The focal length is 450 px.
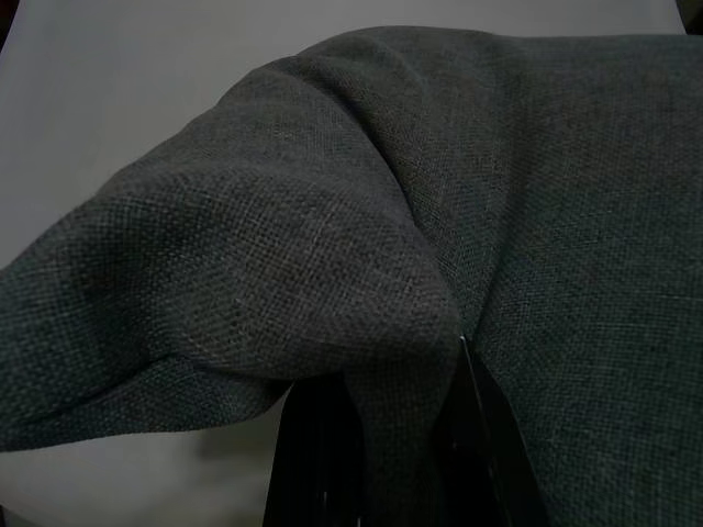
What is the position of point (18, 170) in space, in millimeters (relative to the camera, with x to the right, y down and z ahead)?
(-188, -50, 250)

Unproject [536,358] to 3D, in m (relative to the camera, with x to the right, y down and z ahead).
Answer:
(0.035, 0.019, 0.088)

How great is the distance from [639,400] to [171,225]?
0.08 metres

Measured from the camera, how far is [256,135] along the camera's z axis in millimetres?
90

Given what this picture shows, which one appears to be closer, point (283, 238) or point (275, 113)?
point (283, 238)

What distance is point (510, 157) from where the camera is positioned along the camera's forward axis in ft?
0.38

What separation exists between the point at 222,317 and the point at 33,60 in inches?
12.46

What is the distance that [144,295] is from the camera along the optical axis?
0.07 m

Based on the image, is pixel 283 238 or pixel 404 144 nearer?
pixel 283 238

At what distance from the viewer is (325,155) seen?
0.09 m

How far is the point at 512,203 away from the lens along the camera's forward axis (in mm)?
109

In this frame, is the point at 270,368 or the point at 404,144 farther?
the point at 404,144

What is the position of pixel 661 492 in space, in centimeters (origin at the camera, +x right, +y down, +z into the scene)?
(4.7, 3.6, 7.0)

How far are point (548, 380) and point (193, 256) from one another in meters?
0.07

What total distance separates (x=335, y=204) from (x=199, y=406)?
0.04 m

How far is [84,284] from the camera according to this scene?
2.36 inches

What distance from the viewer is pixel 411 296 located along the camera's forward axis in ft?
0.20

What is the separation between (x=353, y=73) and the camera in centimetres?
11.6

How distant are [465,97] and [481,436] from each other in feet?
0.29

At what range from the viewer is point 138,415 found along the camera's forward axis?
0.223ft

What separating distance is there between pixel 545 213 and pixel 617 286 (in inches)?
0.89
